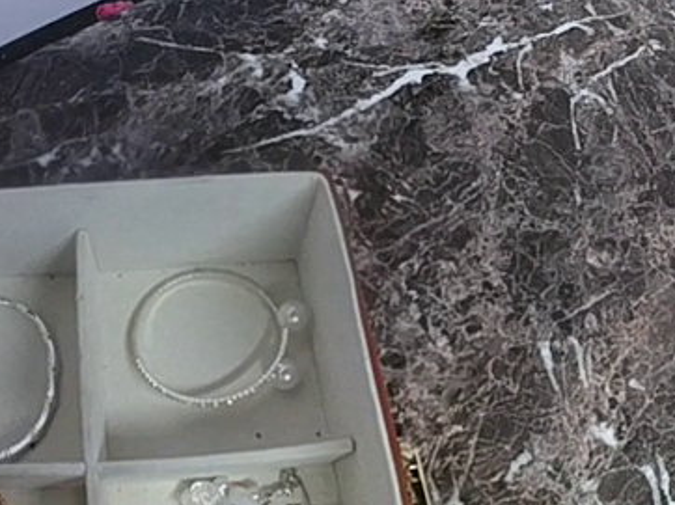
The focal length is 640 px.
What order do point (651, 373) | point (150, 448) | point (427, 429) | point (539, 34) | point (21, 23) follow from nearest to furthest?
point (150, 448), point (427, 429), point (651, 373), point (21, 23), point (539, 34)

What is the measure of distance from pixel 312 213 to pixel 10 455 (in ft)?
0.45

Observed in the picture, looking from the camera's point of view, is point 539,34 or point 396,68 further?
point 539,34

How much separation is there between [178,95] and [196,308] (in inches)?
4.59

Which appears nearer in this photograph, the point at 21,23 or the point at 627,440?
the point at 627,440

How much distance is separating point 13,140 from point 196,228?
0.379 ft

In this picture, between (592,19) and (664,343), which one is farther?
(592,19)

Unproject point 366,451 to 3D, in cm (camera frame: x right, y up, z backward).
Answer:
(0.9, -5.9, -18.5)

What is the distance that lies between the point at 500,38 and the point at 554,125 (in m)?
0.07

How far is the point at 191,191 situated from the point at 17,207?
58 mm

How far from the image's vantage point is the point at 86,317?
19.8cm

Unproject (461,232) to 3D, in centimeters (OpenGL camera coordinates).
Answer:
(5.7, 0.9, -29.3)

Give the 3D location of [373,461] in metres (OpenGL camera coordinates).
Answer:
(0.011, -0.060, -0.180)

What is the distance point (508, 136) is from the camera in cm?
33.1

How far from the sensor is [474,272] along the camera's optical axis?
283mm

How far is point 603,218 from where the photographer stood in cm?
31.7

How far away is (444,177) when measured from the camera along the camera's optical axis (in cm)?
30.7

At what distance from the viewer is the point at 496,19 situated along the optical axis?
0.39 meters

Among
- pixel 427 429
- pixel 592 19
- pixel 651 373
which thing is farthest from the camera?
pixel 592 19

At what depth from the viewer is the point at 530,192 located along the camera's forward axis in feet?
1.03

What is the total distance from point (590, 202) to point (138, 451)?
0.25 metres

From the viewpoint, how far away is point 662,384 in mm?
275

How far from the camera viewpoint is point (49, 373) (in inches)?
8.28
